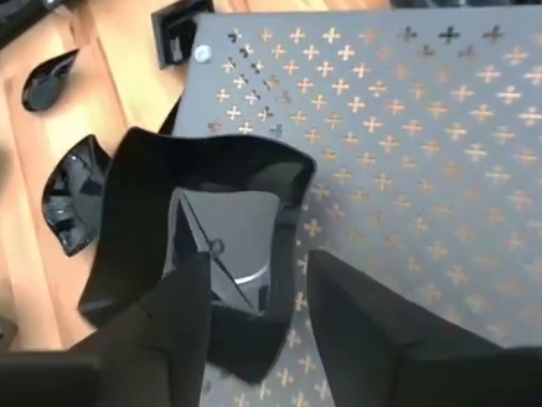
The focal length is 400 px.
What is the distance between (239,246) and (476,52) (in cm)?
12.5

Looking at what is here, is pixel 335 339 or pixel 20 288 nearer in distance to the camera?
pixel 335 339

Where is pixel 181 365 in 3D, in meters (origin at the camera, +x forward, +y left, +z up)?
(0.064, 0.015, -0.026)

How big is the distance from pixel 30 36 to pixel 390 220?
462 mm

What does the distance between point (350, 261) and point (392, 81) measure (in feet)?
0.256

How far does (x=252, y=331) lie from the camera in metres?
0.149

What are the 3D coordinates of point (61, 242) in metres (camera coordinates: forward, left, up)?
(0.345, 0.190, -0.035)

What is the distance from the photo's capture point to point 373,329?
71mm

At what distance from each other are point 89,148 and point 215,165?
22.5 cm

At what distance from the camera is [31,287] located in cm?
37.4

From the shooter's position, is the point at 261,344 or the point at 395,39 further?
the point at 395,39

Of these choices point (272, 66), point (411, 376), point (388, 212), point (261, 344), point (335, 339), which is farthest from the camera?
point (272, 66)

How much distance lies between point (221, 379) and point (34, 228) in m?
0.309

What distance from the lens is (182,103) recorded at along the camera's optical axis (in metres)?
0.201

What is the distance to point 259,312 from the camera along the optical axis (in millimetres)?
168

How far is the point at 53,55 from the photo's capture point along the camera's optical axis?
41.5 centimetres

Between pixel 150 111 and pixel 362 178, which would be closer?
pixel 362 178

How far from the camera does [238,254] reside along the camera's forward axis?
0.587ft

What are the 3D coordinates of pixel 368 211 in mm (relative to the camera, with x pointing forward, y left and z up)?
(170, -39, -3)

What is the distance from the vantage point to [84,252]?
1.189ft

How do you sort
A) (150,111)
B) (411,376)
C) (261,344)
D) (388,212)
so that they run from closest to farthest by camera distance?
(411,376) → (261,344) → (388,212) → (150,111)

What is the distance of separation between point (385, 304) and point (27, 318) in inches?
15.79

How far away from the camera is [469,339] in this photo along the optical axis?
6.7cm
